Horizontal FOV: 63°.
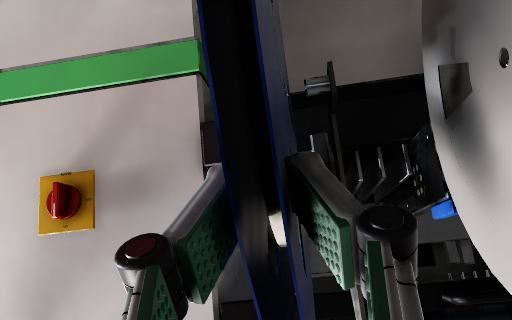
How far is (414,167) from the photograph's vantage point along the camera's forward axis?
20.14 inches

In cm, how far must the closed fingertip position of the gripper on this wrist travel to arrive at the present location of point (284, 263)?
13.1

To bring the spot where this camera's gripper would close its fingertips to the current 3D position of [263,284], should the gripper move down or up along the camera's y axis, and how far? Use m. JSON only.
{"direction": "down", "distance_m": 0.035}

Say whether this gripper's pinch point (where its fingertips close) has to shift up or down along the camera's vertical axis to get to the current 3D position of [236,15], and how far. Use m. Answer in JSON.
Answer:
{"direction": "up", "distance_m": 0.076}

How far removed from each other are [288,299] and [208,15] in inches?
7.92

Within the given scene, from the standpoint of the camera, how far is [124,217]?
0.556m

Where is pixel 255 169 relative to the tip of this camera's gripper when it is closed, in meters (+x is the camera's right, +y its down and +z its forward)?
(-0.005, -0.010, 0.030)

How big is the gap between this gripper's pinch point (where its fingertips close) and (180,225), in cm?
4.2

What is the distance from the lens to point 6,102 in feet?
2.062

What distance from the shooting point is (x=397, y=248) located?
0.107m

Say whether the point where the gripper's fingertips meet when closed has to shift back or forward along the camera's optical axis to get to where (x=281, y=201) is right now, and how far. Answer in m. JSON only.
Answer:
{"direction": "back", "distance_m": 0.034}

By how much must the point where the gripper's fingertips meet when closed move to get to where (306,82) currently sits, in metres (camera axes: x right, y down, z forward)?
(0.028, -0.064, 0.112)

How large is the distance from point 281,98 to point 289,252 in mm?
95

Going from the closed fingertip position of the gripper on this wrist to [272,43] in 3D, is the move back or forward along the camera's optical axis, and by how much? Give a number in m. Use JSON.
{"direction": "forward", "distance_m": 0.027}

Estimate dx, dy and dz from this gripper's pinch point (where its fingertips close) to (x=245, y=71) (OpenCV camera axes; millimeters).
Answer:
(-9, -51, 19)

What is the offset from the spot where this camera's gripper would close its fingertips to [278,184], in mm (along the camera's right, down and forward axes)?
(2, -7, -36)

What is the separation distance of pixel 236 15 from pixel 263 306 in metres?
0.119

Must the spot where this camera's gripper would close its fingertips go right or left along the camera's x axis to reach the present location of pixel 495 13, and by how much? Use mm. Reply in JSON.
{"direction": "right", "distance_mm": 147}

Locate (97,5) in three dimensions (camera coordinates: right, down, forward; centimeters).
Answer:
(-24.3, -23.7, 64.1)

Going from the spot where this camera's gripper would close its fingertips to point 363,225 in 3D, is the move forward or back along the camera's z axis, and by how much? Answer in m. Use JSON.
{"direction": "back", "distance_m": 0.046}
